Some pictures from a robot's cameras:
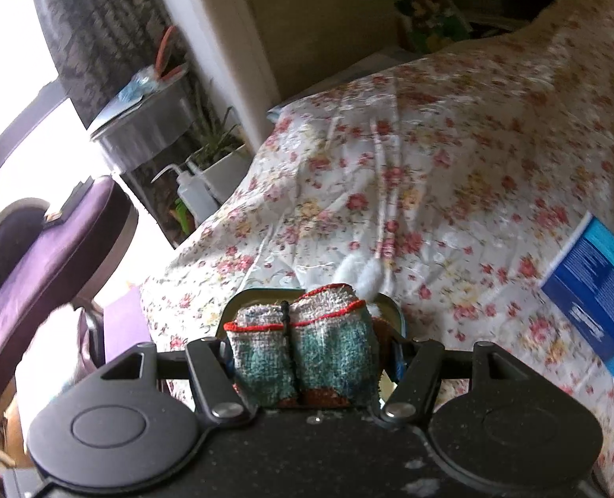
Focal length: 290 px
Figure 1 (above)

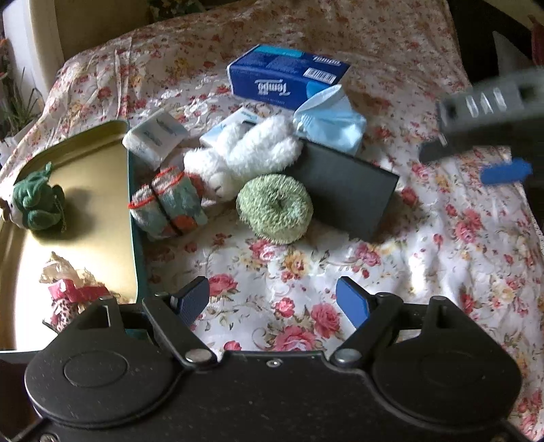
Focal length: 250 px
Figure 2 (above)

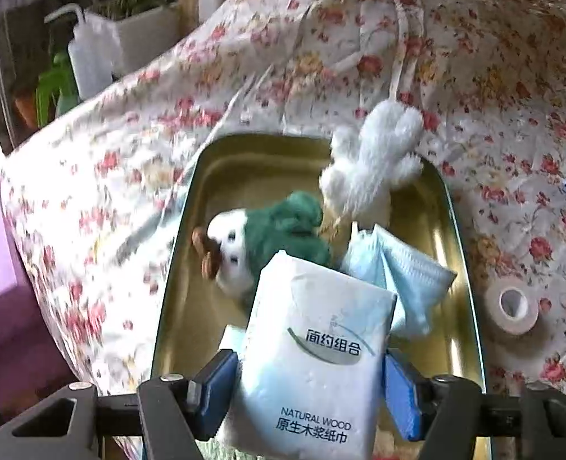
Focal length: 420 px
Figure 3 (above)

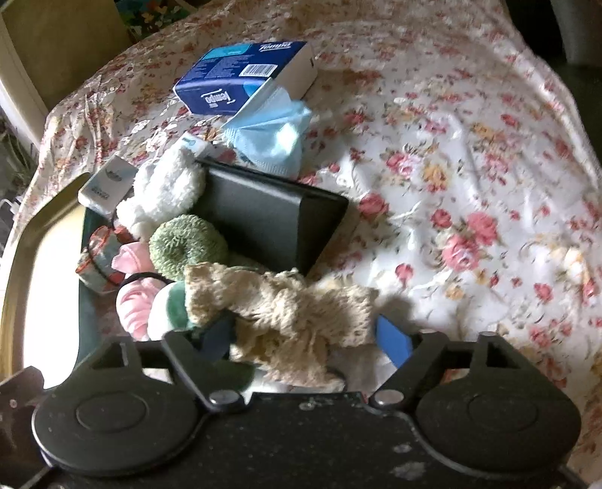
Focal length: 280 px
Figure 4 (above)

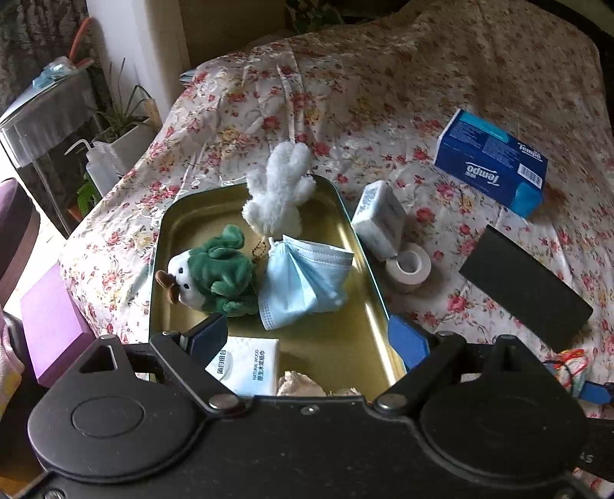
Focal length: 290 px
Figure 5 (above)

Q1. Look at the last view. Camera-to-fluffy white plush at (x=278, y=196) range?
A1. ~29.3 centimeters.

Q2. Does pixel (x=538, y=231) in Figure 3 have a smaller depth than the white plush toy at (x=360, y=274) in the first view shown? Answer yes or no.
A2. No.

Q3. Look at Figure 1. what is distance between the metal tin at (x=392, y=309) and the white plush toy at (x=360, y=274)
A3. ~4.9 centimeters.

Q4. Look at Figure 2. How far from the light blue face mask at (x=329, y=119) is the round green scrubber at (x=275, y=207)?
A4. ~13.5 centimeters.

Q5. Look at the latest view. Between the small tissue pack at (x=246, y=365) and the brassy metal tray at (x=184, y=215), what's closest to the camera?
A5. The small tissue pack.

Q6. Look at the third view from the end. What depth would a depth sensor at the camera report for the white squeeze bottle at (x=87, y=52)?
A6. ~56.1 centimeters.

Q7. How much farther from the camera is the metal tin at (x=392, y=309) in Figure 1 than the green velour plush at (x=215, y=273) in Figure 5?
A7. 5.4 centimeters.

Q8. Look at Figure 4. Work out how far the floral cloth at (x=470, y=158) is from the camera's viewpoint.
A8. ~20.5 centimeters.

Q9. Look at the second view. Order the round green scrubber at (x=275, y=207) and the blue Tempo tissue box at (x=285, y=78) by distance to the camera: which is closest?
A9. The round green scrubber.

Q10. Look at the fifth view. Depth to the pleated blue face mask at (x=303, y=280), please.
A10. ~23.9 centimeters.

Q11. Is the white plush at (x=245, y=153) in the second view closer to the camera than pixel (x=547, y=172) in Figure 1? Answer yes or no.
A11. Yes.

